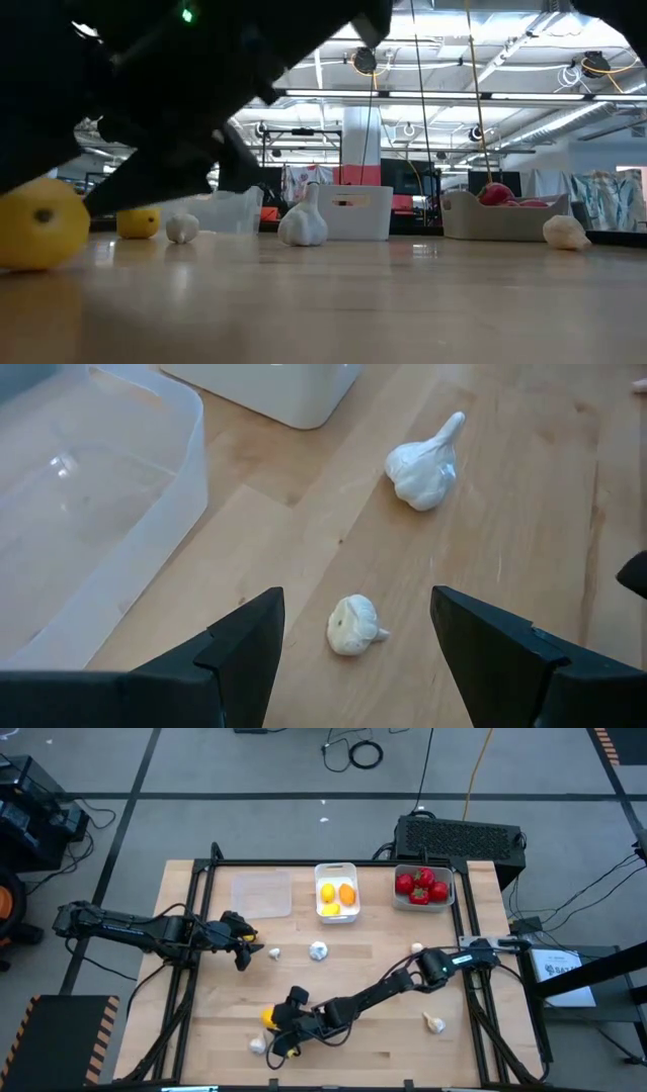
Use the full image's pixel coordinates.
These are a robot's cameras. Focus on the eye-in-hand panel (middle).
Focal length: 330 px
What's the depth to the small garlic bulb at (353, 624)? roughly 7.6 inches
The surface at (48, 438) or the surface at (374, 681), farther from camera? the surface at (48, 438)
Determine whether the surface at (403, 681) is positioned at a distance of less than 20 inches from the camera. yes
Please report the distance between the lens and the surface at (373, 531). roughly 10.2 inches
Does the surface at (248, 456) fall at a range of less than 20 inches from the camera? yes
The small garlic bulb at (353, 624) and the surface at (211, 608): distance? roughly 3.6 inches
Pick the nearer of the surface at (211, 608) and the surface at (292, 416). the surface at (211, 608)
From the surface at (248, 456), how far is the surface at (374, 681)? roughly 7.9 inches
